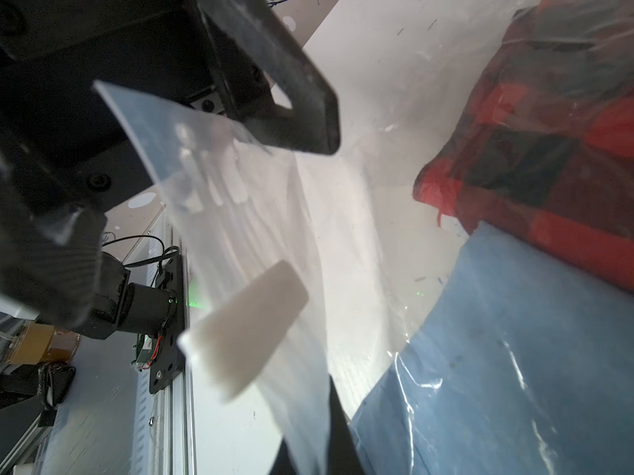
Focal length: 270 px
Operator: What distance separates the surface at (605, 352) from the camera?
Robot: 0.111 metres
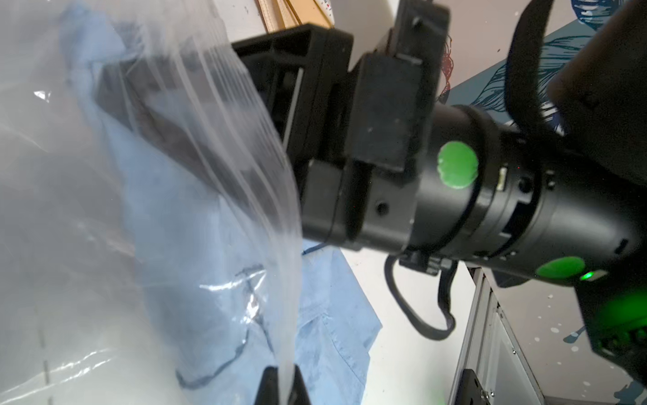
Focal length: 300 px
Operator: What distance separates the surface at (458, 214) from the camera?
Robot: 0.114 metres
